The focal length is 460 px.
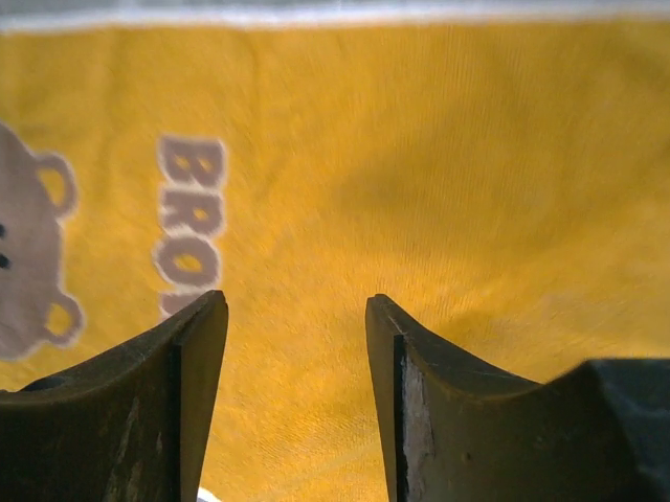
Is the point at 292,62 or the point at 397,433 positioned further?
the point at 292,62

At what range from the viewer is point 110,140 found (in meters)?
0.227

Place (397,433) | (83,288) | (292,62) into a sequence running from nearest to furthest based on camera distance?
(397,433) → (292,62) → (83,288)

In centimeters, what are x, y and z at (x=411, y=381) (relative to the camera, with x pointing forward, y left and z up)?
(8.2, -1.4, -2.3)

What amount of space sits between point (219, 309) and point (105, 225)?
138mm

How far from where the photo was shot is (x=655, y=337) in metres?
0.178

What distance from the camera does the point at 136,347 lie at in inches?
3.72

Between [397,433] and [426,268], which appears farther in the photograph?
[426,268]

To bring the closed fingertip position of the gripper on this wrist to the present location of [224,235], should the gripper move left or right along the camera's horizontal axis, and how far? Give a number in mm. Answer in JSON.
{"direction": "left", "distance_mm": 41}

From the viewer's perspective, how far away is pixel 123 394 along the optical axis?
69 millimetres

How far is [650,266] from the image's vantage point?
0.572ft

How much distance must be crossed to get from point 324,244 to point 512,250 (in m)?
0.079

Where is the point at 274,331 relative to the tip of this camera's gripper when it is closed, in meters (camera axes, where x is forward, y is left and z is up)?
(0.073, 0.017, -0.021)

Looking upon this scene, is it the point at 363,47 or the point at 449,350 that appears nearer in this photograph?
the point at 449,350

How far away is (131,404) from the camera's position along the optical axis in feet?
0.237

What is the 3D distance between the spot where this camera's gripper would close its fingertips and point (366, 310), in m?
0.024

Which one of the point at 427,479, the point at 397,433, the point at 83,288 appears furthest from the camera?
the point at 83,288

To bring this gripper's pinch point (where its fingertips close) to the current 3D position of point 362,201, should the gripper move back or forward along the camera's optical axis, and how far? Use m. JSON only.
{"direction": "forward", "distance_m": 0.050}

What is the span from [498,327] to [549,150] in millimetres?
74

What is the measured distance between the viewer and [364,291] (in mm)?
206

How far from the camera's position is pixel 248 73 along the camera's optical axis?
0.201m

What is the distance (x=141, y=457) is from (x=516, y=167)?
162mm

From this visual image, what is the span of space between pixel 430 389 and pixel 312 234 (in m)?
0.141

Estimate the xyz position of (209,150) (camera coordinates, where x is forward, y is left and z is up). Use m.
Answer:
(0.214, 0.060, 0.048)

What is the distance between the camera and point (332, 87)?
0.632 feet

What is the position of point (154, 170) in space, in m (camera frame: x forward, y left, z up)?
(0.224, 0.091, 0.040)

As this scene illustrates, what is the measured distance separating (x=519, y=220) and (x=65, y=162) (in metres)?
0.229
